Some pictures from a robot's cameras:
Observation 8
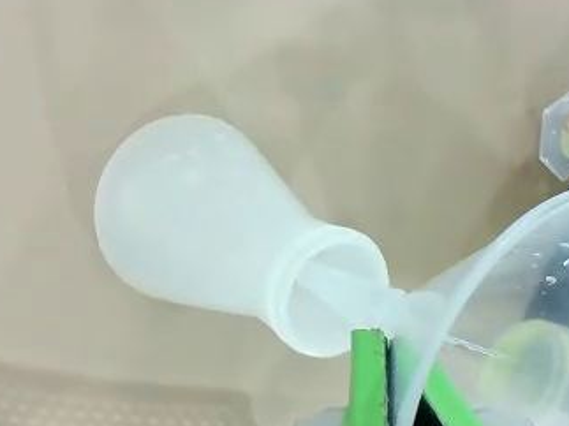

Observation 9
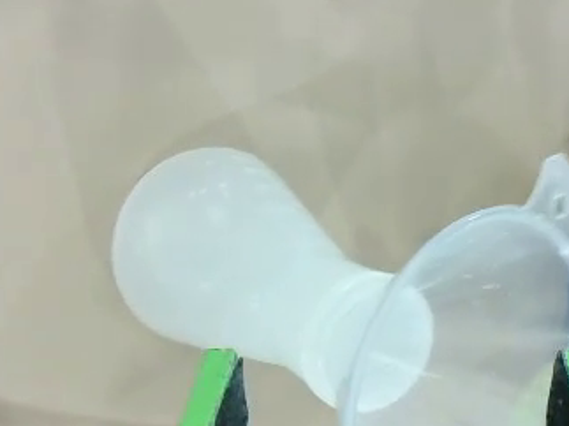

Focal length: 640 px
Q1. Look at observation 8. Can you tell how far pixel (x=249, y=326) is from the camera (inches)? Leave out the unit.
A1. 16.0

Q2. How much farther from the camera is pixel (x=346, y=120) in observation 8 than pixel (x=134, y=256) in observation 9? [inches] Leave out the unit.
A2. 3.2

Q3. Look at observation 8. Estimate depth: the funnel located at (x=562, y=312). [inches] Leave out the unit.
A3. 7.4

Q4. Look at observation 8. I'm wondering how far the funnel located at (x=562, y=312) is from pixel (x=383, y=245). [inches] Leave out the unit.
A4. 10.2

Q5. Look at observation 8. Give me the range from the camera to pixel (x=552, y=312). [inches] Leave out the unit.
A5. 7.5

